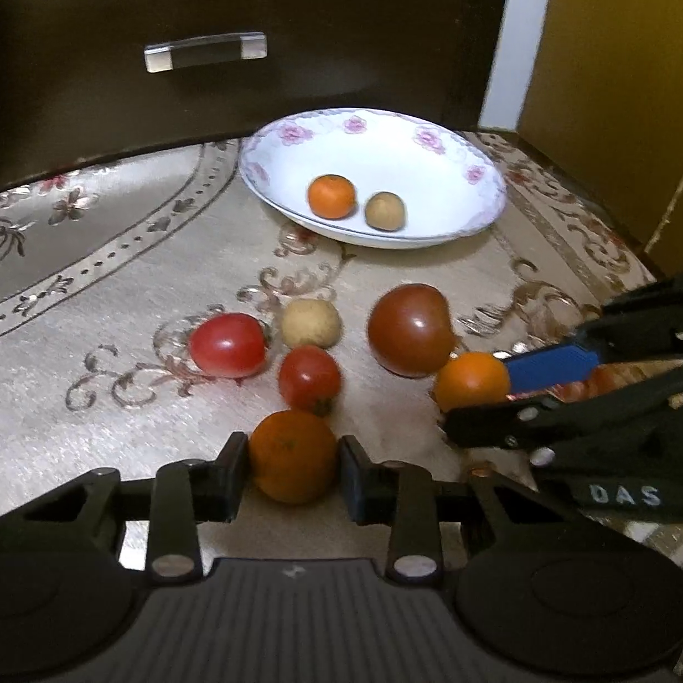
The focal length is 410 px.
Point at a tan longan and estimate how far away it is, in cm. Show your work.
Pixel: (310, 324)
Edges: (279, 323), (342, 324)
Span in the image = √((342 − 279)² + (324 − 323)²) = 63 px
True span ≈ 2.9 cm
Distance from the camera = focal length × true span ÷ span in the image = 410 × 2.9 ÷ 63 = 18.9 cm
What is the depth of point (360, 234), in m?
0.201
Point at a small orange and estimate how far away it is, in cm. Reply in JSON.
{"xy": [293, 456], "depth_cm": 13.5}
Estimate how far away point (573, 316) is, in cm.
21.1
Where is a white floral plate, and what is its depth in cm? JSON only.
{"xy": [484, 207], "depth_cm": 23.4}
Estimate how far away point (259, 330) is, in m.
0.182
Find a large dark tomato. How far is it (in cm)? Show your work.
Pixel: (412, 330)
Edges: (399, 285), (421, 378)
Span in the image = √((421 − 399)² + (378 − 285)²) = 96 px
True span ≈ 4.1 cm
Distance from the camera = focal length × true span ÷ span in the image = 410 × 4.1 ÷ 96 = 17.5 cm
